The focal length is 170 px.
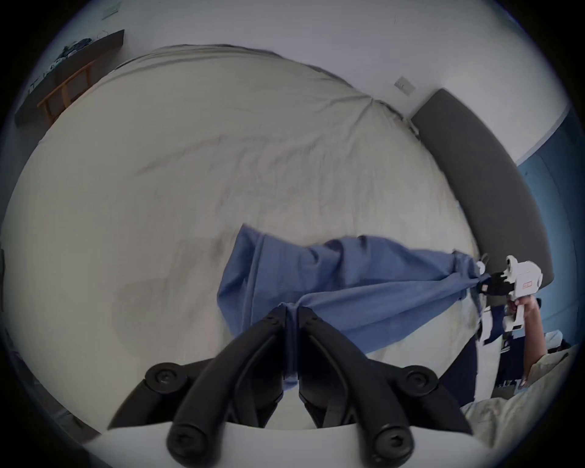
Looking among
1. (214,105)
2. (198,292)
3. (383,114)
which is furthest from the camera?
(383,114)

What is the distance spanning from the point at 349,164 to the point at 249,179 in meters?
0.222

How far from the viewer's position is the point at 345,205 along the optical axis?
27.7 cm

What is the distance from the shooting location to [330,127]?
383 millimetres

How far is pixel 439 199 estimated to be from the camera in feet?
1.728

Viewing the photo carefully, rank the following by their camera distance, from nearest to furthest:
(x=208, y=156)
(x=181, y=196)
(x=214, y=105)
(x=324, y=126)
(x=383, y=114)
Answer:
(x=181, y=196), (x=208, y=156), (x=214, y=105), (x=324, y=126), (x=383, y=114)

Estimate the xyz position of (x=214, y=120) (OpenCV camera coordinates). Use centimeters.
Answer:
(-14.4, -21.0, 25.3)

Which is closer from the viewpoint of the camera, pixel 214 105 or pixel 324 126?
pixel 214 105

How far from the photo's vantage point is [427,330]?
0.797 ft

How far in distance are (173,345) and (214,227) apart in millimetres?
138

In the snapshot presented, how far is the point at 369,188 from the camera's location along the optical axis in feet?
1.079

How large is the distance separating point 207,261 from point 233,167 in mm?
139

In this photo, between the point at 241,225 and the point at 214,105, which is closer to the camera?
the point at 241,225

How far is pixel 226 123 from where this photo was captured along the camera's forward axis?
26.0 centimetres

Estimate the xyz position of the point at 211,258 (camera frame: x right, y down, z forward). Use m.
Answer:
(-0.087, 0.026, 0.173)

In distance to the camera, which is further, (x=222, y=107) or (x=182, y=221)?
(x=222, y=107)

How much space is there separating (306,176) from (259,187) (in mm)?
86

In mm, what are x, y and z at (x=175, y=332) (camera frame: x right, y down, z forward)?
(-117, 97, 128)

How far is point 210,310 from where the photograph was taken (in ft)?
0.499

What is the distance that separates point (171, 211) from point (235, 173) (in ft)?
0.331

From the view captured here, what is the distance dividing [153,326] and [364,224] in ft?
1.064

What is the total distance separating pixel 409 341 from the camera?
21.9 centimetres

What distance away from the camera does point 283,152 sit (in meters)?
0.276
